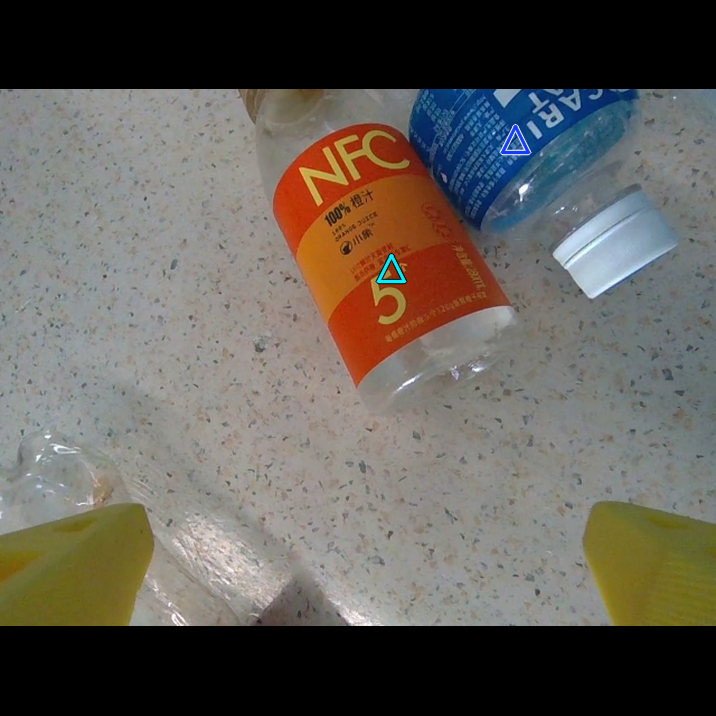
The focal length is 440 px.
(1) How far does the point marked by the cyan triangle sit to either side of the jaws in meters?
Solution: right by 0.008 m
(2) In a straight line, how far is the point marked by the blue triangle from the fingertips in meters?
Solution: 0.115 m
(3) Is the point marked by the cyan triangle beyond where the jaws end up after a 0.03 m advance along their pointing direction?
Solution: yes
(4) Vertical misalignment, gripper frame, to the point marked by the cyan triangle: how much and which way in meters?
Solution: up by 0.040 m
